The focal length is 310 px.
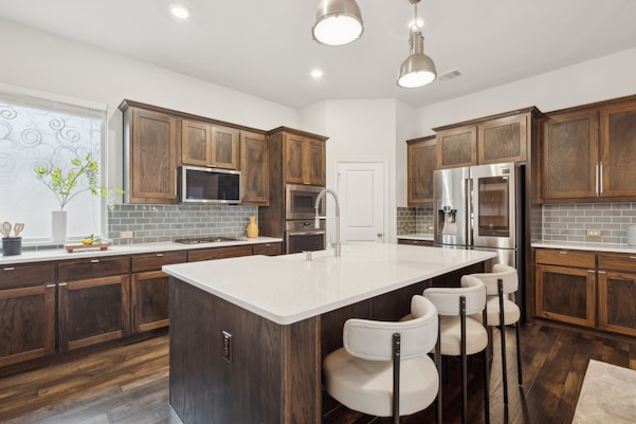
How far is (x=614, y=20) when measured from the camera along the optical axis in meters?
2.96

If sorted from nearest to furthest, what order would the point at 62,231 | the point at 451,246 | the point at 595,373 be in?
1. the point at 595,373
2. the point at 62,231
3. the point at 451,246

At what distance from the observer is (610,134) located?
3.33 meters

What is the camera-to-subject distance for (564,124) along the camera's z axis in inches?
142

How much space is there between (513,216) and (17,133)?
513 cm

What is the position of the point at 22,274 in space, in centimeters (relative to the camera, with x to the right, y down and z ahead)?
(-235, 50, 245)

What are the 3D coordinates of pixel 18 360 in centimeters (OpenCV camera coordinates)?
(-235, 117, 242)

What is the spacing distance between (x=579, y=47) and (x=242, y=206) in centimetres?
442

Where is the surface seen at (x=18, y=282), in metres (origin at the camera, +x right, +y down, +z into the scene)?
(-2.37, 0.56, 2.43)

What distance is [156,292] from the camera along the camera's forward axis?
315cm

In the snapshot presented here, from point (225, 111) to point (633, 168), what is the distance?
15.7ft

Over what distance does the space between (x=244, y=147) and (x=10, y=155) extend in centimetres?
233

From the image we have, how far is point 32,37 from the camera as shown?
9.76 ft

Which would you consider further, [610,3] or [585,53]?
[585,53]

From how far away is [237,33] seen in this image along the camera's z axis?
3109 mm

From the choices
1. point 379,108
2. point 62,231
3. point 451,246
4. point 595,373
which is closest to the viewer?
point 595,373

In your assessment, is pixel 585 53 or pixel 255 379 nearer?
pixel 255 379

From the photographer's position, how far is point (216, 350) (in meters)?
1.51

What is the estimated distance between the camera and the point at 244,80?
4.21 m

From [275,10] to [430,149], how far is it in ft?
9.97

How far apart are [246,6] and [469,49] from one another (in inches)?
93.4

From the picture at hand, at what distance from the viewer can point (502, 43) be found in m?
3.32

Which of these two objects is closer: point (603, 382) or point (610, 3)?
point (603, 382)
